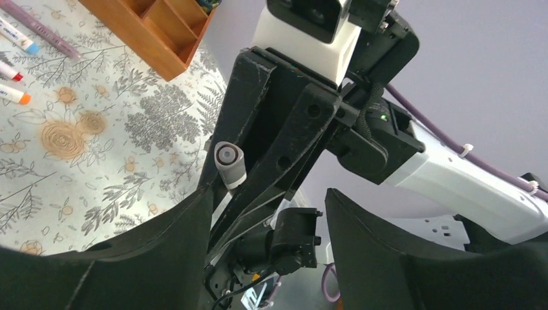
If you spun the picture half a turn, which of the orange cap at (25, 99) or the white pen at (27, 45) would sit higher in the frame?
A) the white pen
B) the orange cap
B
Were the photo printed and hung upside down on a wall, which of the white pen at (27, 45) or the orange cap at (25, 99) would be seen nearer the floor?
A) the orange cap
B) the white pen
B
